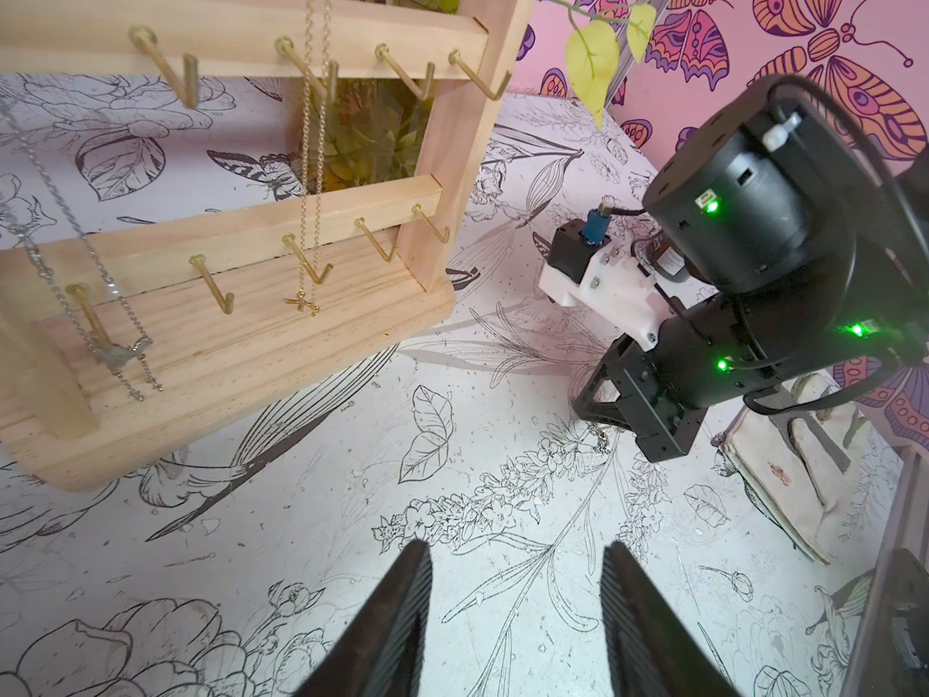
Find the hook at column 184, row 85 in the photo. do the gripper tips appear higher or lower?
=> Lower
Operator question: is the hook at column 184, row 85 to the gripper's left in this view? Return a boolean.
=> True
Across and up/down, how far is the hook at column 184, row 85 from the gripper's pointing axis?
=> 10.5 centimeters to the left, 10.0 centimeters up
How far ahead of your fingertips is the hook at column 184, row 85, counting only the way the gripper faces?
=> ~8.1 centimeters
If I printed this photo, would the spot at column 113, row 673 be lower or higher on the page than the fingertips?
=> Lower
